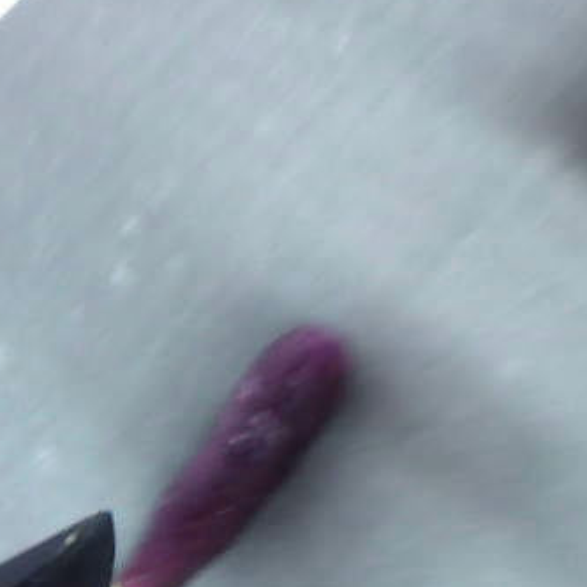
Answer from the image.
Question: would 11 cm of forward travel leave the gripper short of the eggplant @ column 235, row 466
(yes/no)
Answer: Yes

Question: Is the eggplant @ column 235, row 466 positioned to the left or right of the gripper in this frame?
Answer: The answer is left.

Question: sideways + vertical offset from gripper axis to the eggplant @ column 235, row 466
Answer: It's 6.3 cm to the left and 8.8 cm down in the gripper's frame.

